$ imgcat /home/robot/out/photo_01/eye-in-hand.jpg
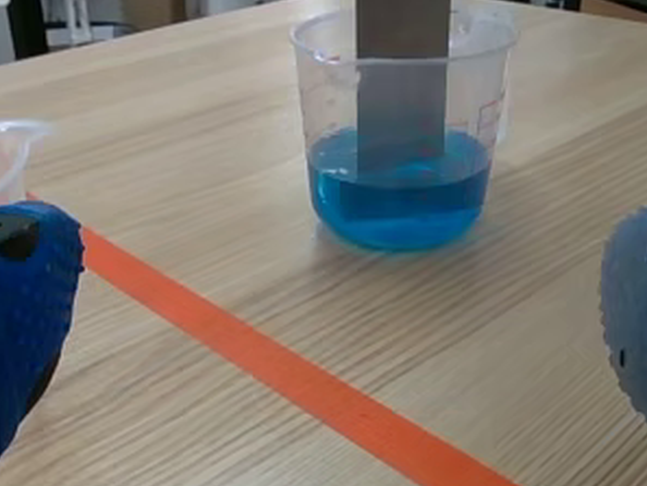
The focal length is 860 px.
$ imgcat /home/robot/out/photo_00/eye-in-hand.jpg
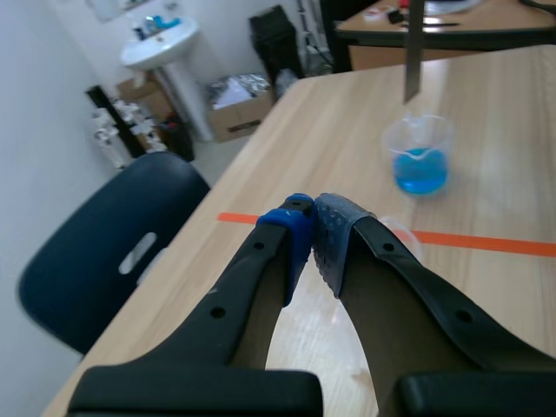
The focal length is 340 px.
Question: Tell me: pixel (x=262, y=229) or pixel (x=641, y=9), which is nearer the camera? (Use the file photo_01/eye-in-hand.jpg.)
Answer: Pixel (x=262, y=229)

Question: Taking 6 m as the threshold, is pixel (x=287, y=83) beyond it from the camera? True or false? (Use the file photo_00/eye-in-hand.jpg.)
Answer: False

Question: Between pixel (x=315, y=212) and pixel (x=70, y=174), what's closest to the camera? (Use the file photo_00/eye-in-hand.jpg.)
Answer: Pixel (x=315, y=212)

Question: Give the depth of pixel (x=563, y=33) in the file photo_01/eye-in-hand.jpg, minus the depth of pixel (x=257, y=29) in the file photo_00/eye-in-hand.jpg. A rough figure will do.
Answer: -1.66 m

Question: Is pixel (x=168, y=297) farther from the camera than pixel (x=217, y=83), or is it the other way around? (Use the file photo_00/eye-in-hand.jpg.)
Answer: Pixel (x=217, y=83)

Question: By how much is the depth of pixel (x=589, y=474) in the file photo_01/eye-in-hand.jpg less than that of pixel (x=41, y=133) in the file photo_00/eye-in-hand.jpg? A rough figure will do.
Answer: 1.71 m

